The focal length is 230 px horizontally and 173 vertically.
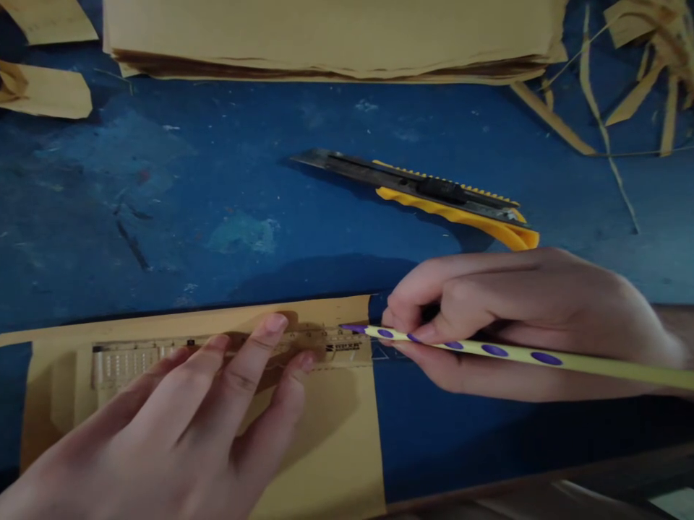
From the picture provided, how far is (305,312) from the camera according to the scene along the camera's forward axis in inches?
5.57

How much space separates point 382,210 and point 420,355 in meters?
0.114

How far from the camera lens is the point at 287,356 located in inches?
5.34

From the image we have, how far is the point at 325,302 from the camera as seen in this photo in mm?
147

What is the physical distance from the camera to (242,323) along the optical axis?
12.6 centimetres

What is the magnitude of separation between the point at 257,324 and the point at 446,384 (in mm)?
100

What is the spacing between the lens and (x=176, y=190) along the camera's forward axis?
12.0 centimetres

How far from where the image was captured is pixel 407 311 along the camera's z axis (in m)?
0.123

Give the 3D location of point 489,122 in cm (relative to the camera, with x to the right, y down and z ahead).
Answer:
(9.7, -13.0, 19.7)

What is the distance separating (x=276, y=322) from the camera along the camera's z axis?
0.419 feet

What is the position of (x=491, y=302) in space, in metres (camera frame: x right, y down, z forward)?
(0.050, 0.021, 0.099)

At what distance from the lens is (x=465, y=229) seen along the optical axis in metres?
0.186

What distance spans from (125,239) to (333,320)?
5.62 inches

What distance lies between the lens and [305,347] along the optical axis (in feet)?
0.458

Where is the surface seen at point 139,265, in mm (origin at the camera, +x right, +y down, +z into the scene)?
(-121, 4, 110)

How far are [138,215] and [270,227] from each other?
0.080 m
